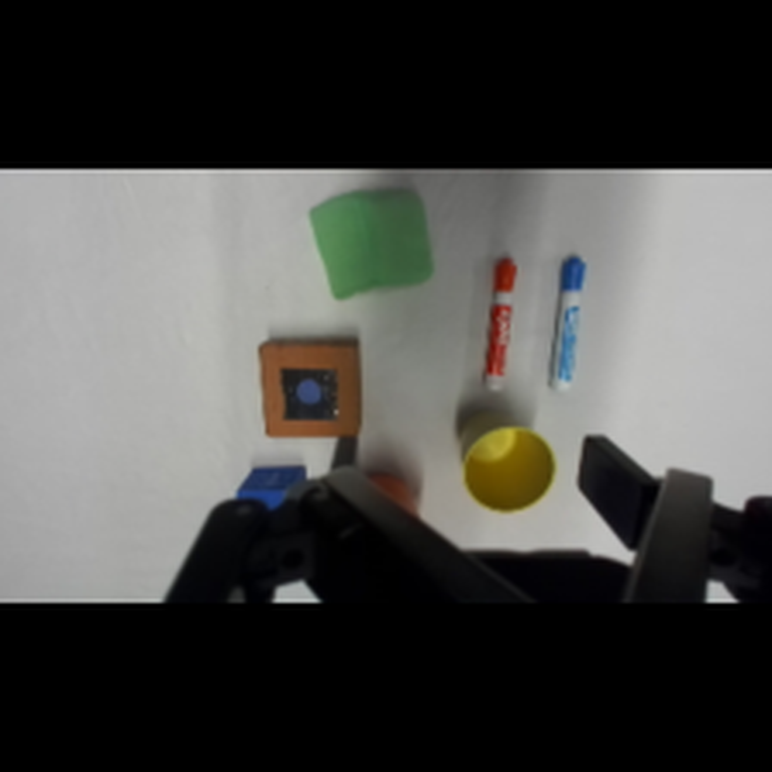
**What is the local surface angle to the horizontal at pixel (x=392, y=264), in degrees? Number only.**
21

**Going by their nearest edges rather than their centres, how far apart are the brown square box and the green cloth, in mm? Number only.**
43

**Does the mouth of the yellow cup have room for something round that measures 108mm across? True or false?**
False

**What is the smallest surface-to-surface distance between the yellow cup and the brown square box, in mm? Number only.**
94

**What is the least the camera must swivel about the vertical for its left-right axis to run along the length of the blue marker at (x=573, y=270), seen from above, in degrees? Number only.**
90

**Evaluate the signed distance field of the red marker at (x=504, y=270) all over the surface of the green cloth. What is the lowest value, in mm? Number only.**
59

